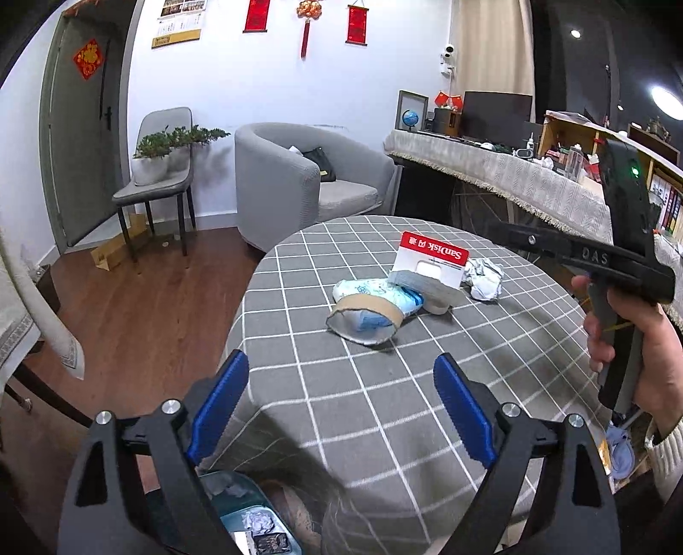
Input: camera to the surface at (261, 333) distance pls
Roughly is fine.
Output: The surface at (261, 333) sits about 21 centimetres away.
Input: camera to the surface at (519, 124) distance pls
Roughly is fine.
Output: The surface at (519, 124) sits about 101 centimetres away.
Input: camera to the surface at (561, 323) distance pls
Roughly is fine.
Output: The surface at (561, 323) sits about 26 centimetres away.
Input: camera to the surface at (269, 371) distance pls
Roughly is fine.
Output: The surface at (269, 371) sits about 18 centimetres away.
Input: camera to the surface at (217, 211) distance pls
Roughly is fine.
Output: The surface at (217, 211) sits about 152 centimetres away.
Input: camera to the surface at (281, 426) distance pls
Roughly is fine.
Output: The surface at (281, 426) sits about 15 centimetres away.
